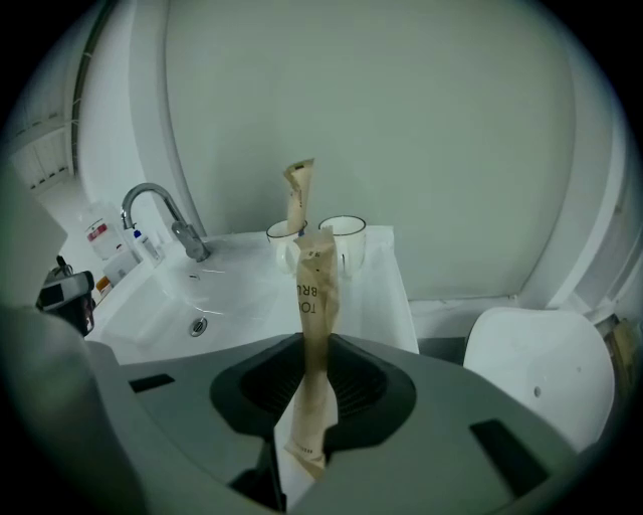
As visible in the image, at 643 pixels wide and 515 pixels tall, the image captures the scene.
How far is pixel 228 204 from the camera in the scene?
0.50 m

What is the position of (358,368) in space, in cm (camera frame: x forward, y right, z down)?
(7.2, 2.1, 6.1)

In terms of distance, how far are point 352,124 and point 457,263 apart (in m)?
0.55

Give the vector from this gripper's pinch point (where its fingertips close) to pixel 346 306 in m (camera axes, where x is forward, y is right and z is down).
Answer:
(0.110, 0.046, 0.018)

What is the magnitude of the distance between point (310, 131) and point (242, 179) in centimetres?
26.4

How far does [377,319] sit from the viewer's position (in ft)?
0.62

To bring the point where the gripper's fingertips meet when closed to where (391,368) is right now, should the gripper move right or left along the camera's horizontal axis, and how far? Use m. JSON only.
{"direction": "right", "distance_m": 0.040}

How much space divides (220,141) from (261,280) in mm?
470

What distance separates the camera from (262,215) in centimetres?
49.5

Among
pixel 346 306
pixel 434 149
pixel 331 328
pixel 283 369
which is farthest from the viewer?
pixel 434 149

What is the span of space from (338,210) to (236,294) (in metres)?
0.36

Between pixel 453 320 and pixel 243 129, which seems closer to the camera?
pixel 243 129

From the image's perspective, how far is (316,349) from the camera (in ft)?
0.34

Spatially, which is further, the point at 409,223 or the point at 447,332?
the point at 447,332

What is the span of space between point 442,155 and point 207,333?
0.79 m

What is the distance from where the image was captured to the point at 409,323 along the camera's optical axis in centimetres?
17.1

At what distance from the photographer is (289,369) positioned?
3.39 inches

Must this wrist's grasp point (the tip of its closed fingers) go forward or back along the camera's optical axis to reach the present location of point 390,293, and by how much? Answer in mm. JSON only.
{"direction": "forward", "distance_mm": 111}

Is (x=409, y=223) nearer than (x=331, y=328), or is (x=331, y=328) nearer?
(x=331, y=328)

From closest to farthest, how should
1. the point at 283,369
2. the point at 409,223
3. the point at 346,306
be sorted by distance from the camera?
the point at 283,369, the point at 346,306, the point at 409,223

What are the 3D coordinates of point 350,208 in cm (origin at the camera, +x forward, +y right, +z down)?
(42.2, 8.8, -14.3)

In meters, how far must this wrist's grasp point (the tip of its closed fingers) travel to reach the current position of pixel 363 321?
0.11

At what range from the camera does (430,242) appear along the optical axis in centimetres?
41.8

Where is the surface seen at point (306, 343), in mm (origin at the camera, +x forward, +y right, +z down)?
(104, -9, 64)

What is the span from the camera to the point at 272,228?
0.28 m

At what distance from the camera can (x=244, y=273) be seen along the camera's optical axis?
0.34 m

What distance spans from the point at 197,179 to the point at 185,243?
353 millimetres
